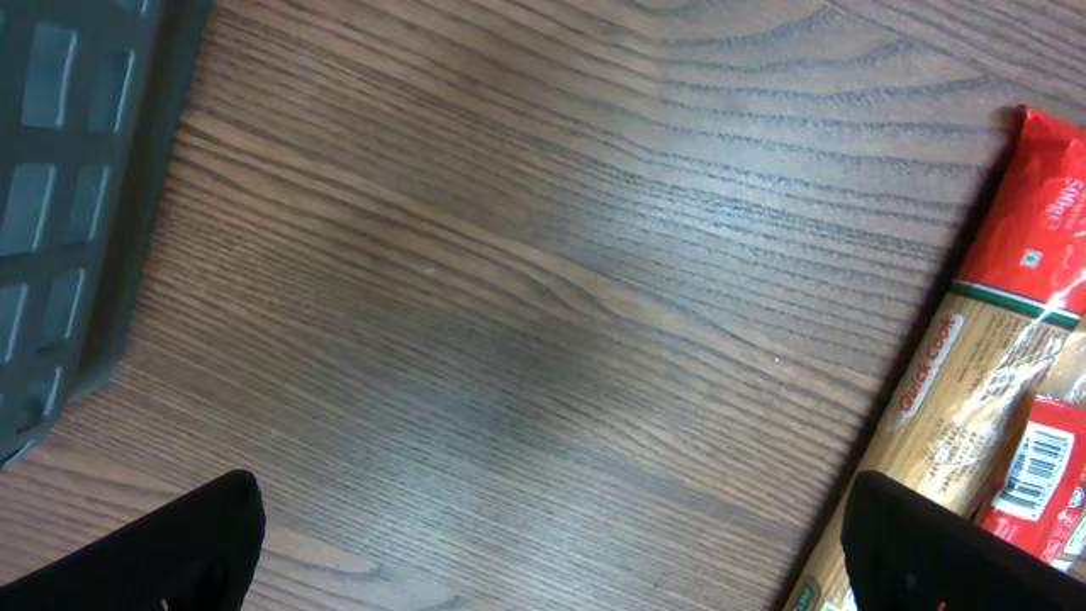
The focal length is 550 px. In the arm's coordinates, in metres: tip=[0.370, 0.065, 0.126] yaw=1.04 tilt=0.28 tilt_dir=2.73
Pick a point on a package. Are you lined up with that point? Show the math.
Package: pixel (1008, 314)
Spot straight below the gripper: (554, 333)
Error right in the image ~ 0.164 m
Error up in the image ~ 0.015 m
Image right, in the arm's axes = (cos(yaw), sin(yaw)) = (cos(1.04), sin(1.04)) = (0.506, 0.862)
Image up, in the arm's axes = (-sin(yaw), cos(yaw)) = (-0.862, 0.506)
Move = error right * image right + error up * image up = 0.164 * (0.506, 0.862) + 0.015 * (-0.862, 0.506) = (0.070, 0.149) m
Target = tip + move = (0.370, 0.065) + (0.070, 0.149) = (0.440, 0.214) m
Distance to move = sqrt(0.070**2 + 0.149**2) = 0.165 m
Lined up (within 0.02 m)? 0.165 >= 0.02, so no
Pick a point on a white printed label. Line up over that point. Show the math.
White printed label: pixel (1042, 455)
Spot straight below the gripper: (554, 333)
Error right in the image ~ 0.167 m
Error up in the image ~ -0.030 m
Image right, in the arm's axes = (cos(yaw), sin(yaw)) = (cos(1.04), sin(1.04)) = (0.506, 0.862)
Image up, in the arm's axes = (-sin(yaw), cos(yaw)) = (-0.862, 0.506)
Move = error right * image right + error up * image up = 0.167 * (0.506, 0.862) + (-0.030) * (-0.862, 0.506) = (0.110, 0.129) m
Target = tip + move = (0.370, 0.065) + (0.110, 0.129) = (0.480, 0.194) m
Distance to move = sqrt(0.110**2 + 0.129**2) = 0.170 m
Lined up before moving (within 0.02 m)? 0.170 >= 0.02, so no
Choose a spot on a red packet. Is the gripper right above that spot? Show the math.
Red packet: pixel (1030, 515)
Spot straight below the gripper: (554, 333)
Error right in the image ~ 0.167 m
Error up in the image ~ -0.052 m
Image right, in the arm's axes = (cos(yaw), sin(yaw)) = (cos(1.04), sin(1.04)) = (0.506, 0.862)
Image up, in the arm's axes = (-sin(yaw), cos(yaw)) = (-0.862, 0.506)
Move = error right * image right + error up * image up = 0.167 * (0.506, 0.862) + (-0.052) * (-0.862, 0.506) = (0.129, 0.118) m
Target = tip + move = (0.370, 0.065) + (0.129, 0.118) = (0.499, 0.183) m
Distance to move = sqrt(0.129**2 + 0.118**2) = 0.175 m
Lined up (within 0.02 m)? 0.175 >= 0.02, so no
